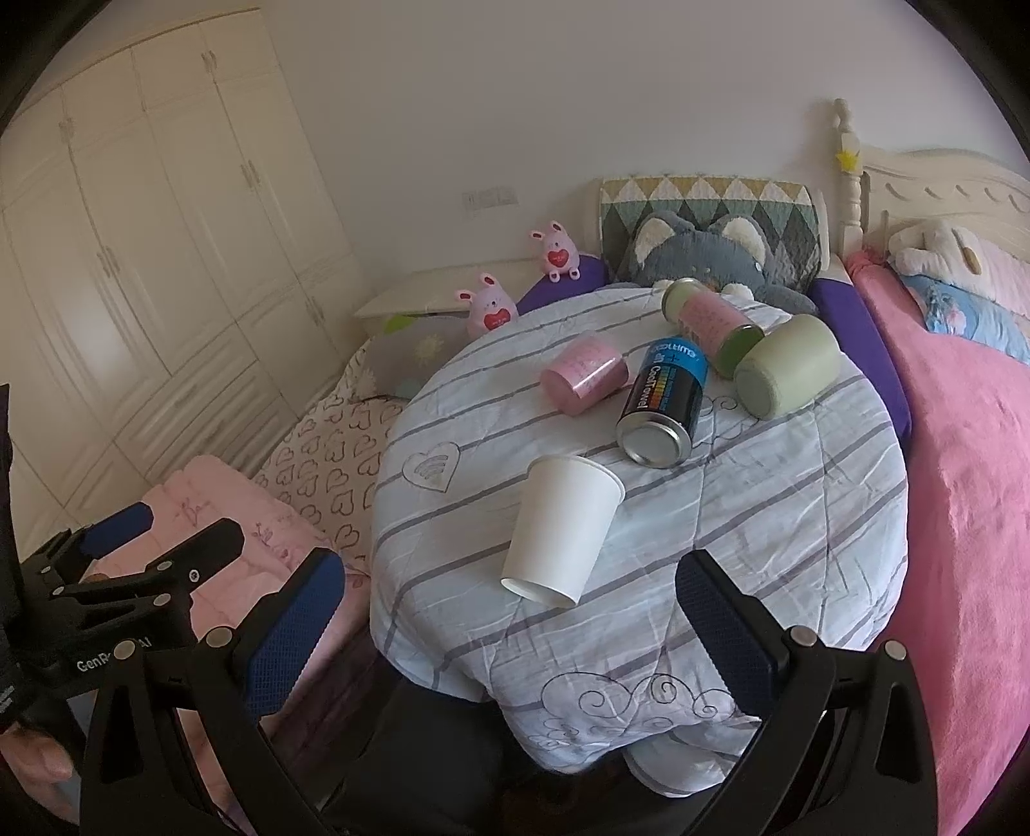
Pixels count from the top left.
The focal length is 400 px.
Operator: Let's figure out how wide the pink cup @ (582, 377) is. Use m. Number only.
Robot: 0.084
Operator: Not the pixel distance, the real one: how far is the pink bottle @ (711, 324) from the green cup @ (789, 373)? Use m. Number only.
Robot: 0.103
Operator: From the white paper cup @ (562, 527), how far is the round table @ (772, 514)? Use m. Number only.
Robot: 0.165
